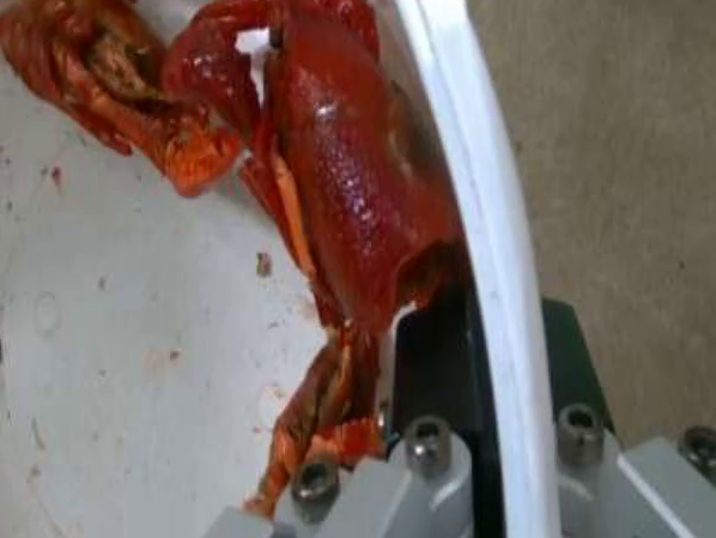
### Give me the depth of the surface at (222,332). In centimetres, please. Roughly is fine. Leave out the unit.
19

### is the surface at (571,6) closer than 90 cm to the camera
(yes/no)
Yes.

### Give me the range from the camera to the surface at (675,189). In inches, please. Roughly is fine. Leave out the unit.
22

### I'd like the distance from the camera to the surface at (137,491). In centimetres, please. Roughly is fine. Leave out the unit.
19

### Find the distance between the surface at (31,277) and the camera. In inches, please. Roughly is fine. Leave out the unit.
8

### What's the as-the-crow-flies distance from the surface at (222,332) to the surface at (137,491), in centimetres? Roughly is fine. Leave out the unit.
5

